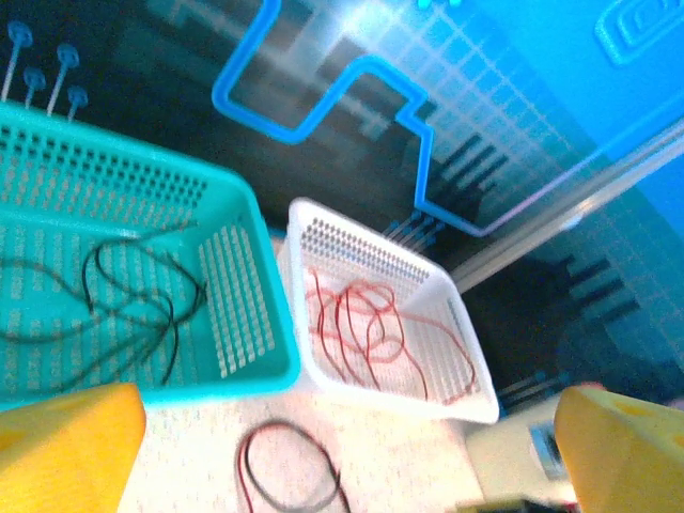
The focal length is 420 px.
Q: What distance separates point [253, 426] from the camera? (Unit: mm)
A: 440
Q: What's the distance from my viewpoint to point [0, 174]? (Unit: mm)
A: 366
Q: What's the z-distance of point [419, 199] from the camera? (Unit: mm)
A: 705
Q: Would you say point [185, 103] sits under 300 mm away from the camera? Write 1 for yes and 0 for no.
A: 0
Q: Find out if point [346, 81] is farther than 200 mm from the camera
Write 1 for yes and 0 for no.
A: 1
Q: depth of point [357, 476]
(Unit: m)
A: 0.492
